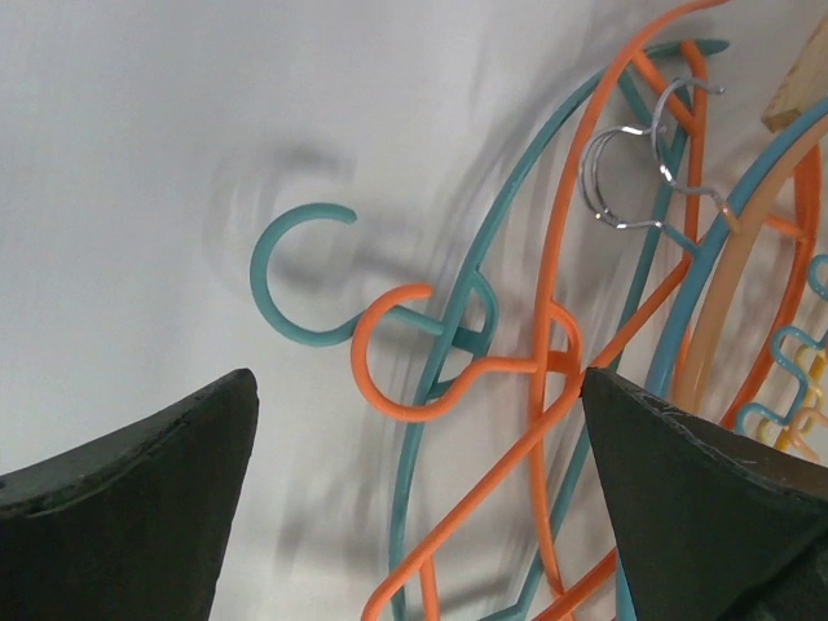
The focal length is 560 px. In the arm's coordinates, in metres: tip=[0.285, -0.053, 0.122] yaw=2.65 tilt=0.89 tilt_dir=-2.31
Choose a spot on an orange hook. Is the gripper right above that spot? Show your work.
Orange hook: at (361, 356)
Spot straight below the gripper: (360, 348)
Gap right in the image ≈ 0.001 m
Gap up in the image ≈ -0.003 m
Image right, in the arm's axes = (cos(yaw), sin(yaw)) = (cos(2.65), sin(2.65)) = (-0.882, 0.472)
Image up, in the arm's axes = (-sin(yaw), cos(yaw)) = (-0.472, -0.882)
Move = gap right × image right + gap up × image up = 0.001 × (-0.882, 0.472) + (-0.003) × (-0.472, -0.882) = (0.001, 0.003) m
Goal = tip + move = (0.285, -0.053) + (0.001, 0.003) = (0.286, -0.050) m
Distance to move = √(0.001² + 0.003²) = 0.003 m
Lined up (within 0.02 m)? 0.003 < 0.02, so yes
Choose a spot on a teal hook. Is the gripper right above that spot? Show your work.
Teal hook: at (260, 274)
Spot straight below the gripper: (360, 348)
Gap right in the image ≈ -0.040 m
Gap up in the image ≈ 0.031 m
Image right, in the arm's axes = (cos(yaw), sin(yaw)) = (cos(2.65), sin(2.65)) = (-0.882, 0.472)
Image up, in the arm's axes = (-sin(yaw), cos(yaw)) = (-0.472, -0.882)
Move = gap right × image right + gap up × image up = -0.040 × (-0.882, 0.472) + 0.031 × (-0.472, -0.882) = (0.021, -0.046) m
Goal = tip + move = (0.285, -0.053) + (0.021, -0.046) = (0.306, -0.099) m
Distance to move = √(0.021² + (-0.046)²) = 0.051 m
Lined up (within 0.02 m)? 0.051 ≥ 0.02, so no
